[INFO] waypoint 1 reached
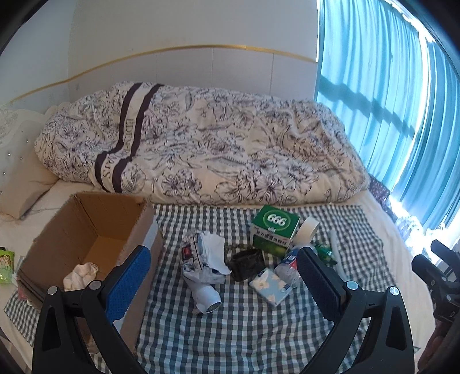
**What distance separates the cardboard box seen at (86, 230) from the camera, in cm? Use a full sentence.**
In camera coordinates, the cardboard box seen at (86, 230) has a depth of 34.5 centimeters.

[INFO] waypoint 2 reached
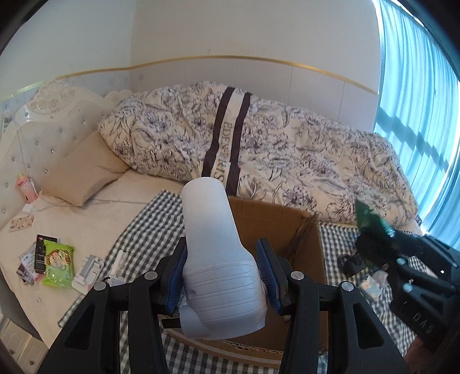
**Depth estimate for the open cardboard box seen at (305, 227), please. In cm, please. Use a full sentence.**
The open cardboard box seen at (305, 227) has a depth from the camera of 34.3 centimeters.

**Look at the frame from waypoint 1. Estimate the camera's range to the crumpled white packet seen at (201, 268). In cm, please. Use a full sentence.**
Relative to the camera, the crumpled white packet seen at (201, 268) sits at a depth of 29.4 centimeters.

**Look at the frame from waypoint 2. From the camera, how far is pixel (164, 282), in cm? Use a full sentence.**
The photo places pixel (164, 282) at a depth of 7.2 centimeters.

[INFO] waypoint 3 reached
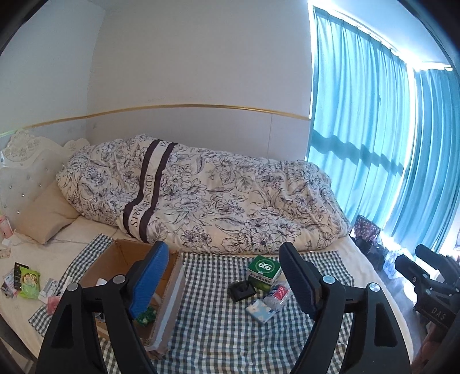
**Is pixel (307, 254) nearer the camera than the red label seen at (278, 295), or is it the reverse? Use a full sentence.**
Of pixel (307, 254) and the red label seen at (278, 295), the lower depth value goes to the red label seen at (278, 295).

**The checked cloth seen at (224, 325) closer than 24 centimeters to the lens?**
Nope

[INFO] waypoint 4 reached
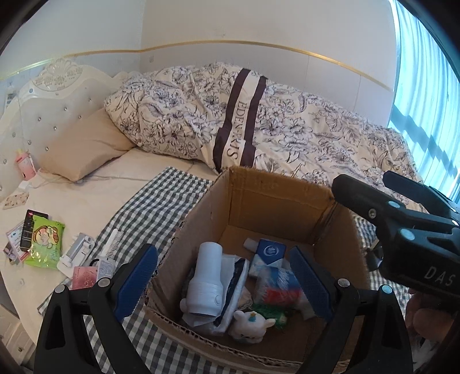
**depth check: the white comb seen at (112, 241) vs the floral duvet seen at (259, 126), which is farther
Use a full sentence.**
Seen from the camera, of the white comb seen at (112, 241) and the floral duvet seen at (259, 126) the further one is the floral duvet.

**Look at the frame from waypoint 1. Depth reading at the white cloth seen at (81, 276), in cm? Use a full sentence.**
The white cloth seen at (81, 276) appears at a camera distance of 26.0 centimeters.

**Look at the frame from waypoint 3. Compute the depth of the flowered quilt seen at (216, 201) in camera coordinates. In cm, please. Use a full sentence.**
The camera is separated from the flowered quilt seen at (216, 201) by 81.7 centimeters.

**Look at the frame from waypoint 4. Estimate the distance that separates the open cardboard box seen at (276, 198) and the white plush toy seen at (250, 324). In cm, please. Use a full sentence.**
The 3D distance between the open cardboard box seen at (276, 198) and the white plush toy seen at (250, 324) comes to 21.5 centimeters.

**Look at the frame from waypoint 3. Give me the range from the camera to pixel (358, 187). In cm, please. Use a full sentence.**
Measured from the camera, pixel (358, 187) is 144.4 centimeters away.

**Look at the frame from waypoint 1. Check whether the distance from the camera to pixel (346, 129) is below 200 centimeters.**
Yep

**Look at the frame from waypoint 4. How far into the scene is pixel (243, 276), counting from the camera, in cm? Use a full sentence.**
The photo places pixel (243, 276) at a depth of 21.1 centimeters.

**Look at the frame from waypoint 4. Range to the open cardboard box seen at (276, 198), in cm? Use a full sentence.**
In camera coordinates, the open cardboard box seen at (276, 198) has a depth of 31.3 centimeters.

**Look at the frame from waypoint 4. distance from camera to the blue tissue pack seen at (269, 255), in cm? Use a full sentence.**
The blue tissue pack seen at (269, 255) has a depth from the camera of 29.3 centimeters.

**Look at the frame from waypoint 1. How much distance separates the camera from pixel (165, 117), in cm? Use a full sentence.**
Along the camera's viewing axis, pixel (165, 117) is 66.6 centimeters out.

